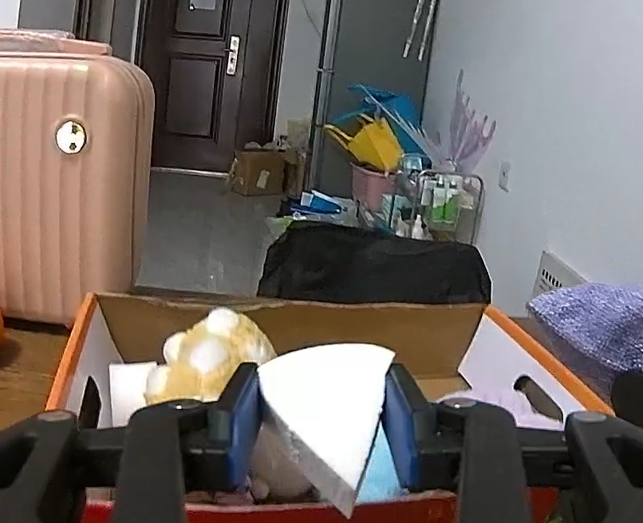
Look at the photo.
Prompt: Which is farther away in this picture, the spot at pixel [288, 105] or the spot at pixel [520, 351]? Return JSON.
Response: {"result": "spot at pixel [288, 105]"}

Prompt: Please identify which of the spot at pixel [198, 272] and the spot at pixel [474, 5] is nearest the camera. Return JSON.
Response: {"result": "spot at pixel [474, 5]"}

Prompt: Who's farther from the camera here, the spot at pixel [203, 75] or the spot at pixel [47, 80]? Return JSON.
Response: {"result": "spot at pixel [203, 75]"}

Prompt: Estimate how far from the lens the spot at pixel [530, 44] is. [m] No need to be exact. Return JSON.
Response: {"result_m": 1.7}

